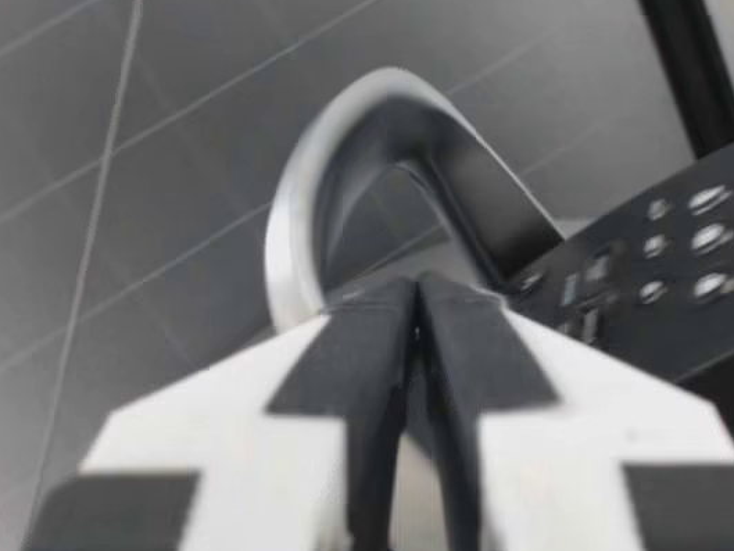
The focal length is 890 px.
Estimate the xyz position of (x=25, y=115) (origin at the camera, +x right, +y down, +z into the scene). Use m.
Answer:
(-0.114, -0.054, 0.302)

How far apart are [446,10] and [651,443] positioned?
0.944 ft

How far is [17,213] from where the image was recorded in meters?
0.31

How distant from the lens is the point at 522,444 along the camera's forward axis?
2.47 inches

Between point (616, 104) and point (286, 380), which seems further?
point (616, 104)

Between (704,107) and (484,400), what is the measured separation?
12.62 inches

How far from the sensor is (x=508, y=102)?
34.7 cm

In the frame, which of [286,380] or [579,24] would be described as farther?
[579,24]

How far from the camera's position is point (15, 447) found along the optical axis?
0.35 metres

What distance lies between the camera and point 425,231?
0.36m

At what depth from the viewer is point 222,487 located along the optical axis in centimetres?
6.0

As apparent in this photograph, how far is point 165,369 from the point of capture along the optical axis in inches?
13.83

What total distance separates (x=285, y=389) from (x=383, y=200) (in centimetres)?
27.8

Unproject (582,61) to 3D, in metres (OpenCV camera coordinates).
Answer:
(0.086, -0.086, 0.350)

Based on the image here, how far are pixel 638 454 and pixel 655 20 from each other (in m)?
0.32

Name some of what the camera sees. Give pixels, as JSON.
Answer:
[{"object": "silver lid handle", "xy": [358, 133]}]

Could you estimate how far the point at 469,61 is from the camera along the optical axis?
1.107 feet
